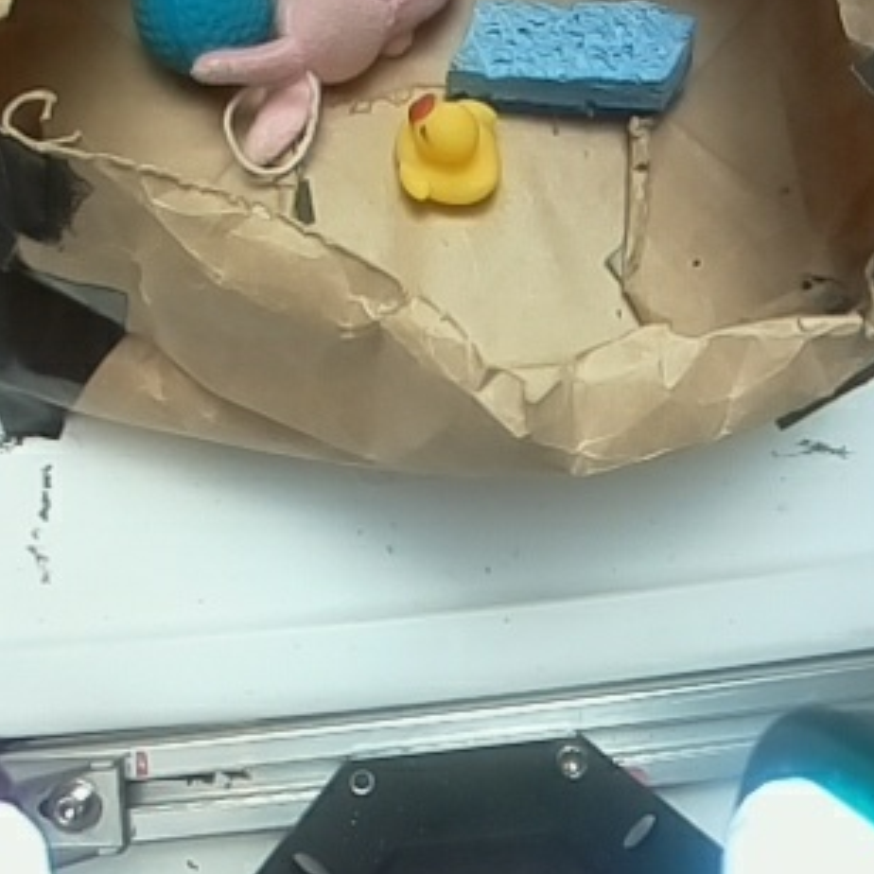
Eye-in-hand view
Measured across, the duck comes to 1.2 in.
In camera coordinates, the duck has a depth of 10.8 in.
